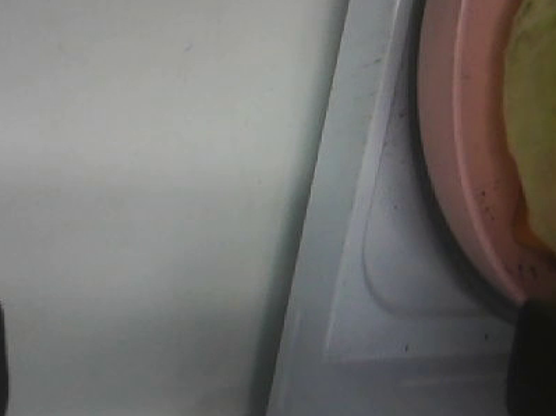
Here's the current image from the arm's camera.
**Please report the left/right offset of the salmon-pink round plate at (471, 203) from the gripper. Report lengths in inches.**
2.9 in right

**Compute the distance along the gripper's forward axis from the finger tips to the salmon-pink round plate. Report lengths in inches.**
~4.5 in

